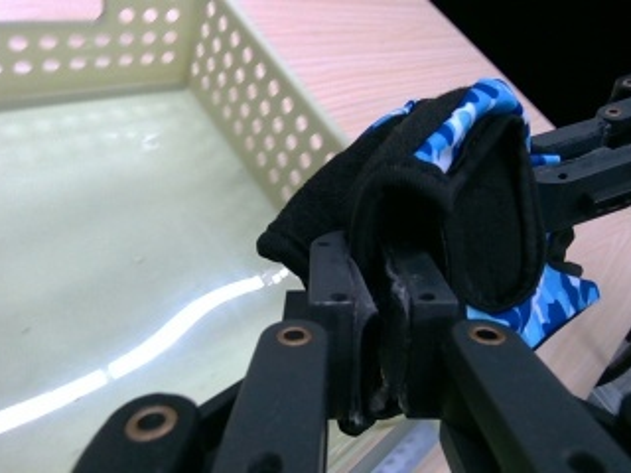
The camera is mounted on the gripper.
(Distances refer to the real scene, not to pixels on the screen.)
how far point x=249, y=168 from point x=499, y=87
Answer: ~0.210 m
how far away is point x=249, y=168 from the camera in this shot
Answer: ~0.301 m
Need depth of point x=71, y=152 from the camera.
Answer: ~0.259 m
